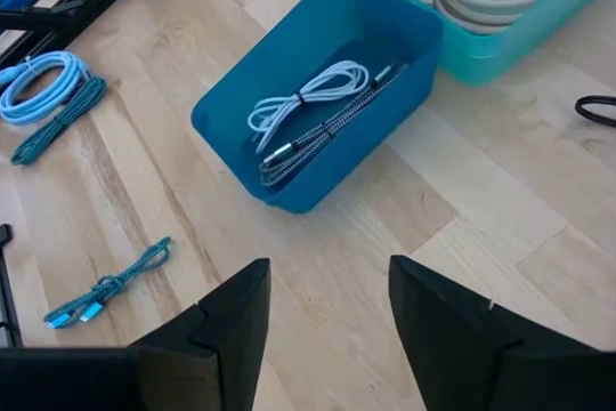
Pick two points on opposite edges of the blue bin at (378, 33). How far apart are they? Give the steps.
Actual span ≈ 13.5 cm
Opposite edges: (271, 31), (380, 142)
Span in pixels = √((380 - 271)² + (142 - 31)²) = 156 px
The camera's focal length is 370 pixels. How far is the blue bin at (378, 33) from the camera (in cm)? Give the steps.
Depth = focal length × actual span / span in pixels = 370 × 13.5 / 156 = 32.0 cm
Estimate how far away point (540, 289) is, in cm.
24.6
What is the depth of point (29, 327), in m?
0.404
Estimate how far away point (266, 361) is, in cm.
29.7
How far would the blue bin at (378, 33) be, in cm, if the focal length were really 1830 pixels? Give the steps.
Depth = focal length × actual span / span in pixels = 1830 × 13.5 / 156 = 158.4 cm
